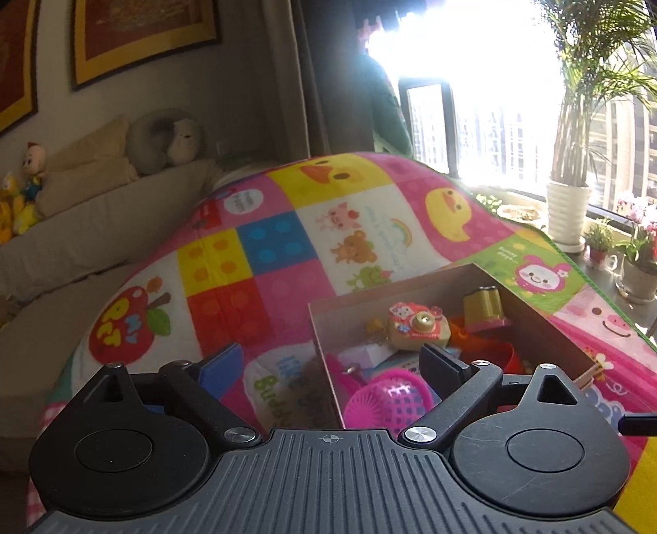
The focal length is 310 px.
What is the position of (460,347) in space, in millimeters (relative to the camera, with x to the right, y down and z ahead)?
(122, 70, 262)

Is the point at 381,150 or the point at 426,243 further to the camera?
the point at 381,150

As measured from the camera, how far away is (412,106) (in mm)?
2872

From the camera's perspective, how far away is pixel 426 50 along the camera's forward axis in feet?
6.818

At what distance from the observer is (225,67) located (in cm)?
103.8

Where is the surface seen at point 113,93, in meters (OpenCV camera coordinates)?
(-0.909, -0.750, 0.885)

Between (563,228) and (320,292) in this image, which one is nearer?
(320,292)

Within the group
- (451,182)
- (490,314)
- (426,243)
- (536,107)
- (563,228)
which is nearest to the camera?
(490,314)

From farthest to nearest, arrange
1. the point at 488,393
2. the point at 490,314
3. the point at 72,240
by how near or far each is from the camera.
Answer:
the point at 72,240, the point at 490,314, the point at 488,393

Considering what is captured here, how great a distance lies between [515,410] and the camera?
0.063 m

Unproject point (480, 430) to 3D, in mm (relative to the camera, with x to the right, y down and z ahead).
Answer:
(35, 37, 58)

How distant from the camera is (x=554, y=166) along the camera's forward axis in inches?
52.79

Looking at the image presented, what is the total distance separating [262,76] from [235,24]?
47.4cm

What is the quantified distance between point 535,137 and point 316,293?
2146mm

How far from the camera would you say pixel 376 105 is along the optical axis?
4.361 ft

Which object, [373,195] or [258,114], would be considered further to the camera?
[258,114]

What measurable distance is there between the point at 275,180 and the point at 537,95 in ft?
6.682

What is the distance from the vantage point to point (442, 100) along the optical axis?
7.760 feet

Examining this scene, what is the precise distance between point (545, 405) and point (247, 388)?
0.958 ft

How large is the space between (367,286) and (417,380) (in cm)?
25.6

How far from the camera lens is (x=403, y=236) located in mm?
506

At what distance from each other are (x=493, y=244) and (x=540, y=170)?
71.79 inches

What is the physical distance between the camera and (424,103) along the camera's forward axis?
104.45 inches
